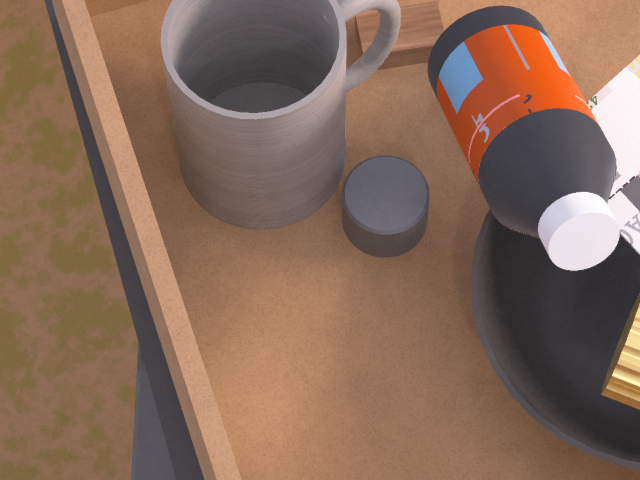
**Is the distance from the camera to the bottle @ x=527, y=133 greater than the distance to the block @ x=410, y=35?**
no

**Depth-wise, which is further back, the mug @ x=259, y=76 or the point at x=574, y=183?**
the mug @ x=259, y=76

**Estimate the real-world distance between the mug @ x=259, y=76 and the point at x=417, y=227. Round it.**
4 in

**Give the depth of the cylinder @ x=385, y=206 relative to the camera. Round it.**
37 in

**Given the point at x=550, y=214 and the point at x=184, y=163, return the one farther from the camera.**
the point at x=184, y=163

